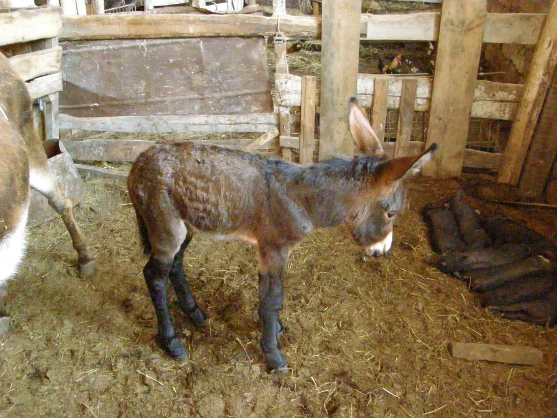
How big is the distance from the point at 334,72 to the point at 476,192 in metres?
2.12

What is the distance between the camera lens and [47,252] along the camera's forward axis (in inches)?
179

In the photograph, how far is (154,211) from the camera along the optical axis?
2.99 meters

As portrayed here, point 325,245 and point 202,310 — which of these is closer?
point 202,310

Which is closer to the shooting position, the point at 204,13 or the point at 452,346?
the point at 452,346

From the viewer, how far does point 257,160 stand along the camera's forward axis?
311 centimetres

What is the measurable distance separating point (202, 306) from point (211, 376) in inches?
29.7

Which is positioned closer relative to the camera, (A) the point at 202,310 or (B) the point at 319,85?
(A) the point at 202,310

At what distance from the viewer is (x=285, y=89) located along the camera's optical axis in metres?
5.34

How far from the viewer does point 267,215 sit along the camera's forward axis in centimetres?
298

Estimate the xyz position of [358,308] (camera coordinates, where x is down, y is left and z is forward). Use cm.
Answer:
(83, -67, 388)

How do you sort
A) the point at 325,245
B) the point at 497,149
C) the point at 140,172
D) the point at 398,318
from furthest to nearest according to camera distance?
the point at 497,149 → the point at 325,245 → the point at 398,318 → the point at 140,172

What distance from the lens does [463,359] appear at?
341 centimetres

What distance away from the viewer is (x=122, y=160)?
5.91 m

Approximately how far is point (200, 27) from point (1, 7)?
218 centimetres

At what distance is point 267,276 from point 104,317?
1.57m

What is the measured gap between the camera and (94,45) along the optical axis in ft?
18.2

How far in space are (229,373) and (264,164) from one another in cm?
150

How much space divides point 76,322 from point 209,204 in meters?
1.68

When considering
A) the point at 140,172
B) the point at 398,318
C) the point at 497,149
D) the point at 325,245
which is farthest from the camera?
the point at 497,149

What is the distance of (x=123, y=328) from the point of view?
12.0 ft

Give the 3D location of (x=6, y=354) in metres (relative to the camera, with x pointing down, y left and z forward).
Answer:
(1.08, 2.02, 3.43)

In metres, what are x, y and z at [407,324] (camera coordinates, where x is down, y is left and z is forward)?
(0.93, -1.04, 3.72)
